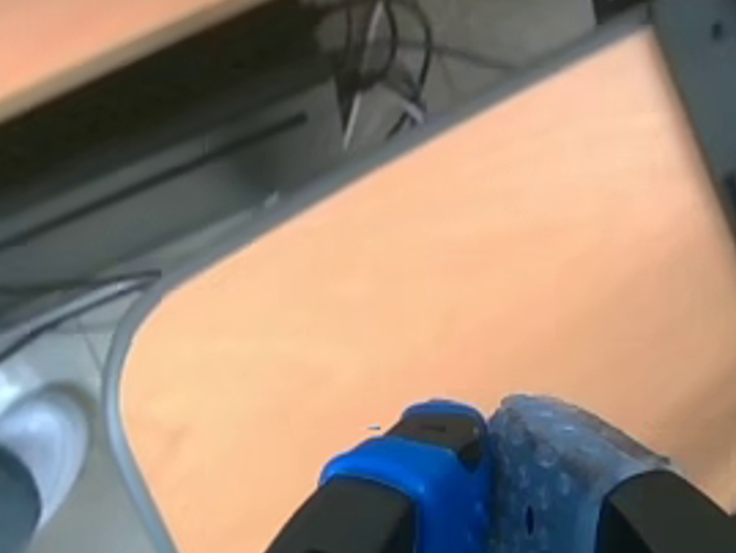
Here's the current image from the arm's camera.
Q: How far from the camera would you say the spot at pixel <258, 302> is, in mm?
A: The spot at pixel <258, 302> sits about 397 millimeters away.
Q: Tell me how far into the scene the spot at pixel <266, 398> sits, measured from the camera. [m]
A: Somewhere near 0.397 meters.
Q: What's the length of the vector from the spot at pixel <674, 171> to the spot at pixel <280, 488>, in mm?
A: Best guess: 186 millimeters.
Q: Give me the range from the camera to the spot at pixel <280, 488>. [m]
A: Estimated at 0.397 meters.
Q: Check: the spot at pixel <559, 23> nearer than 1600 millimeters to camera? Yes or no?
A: Yes
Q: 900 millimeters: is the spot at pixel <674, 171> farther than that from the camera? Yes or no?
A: No
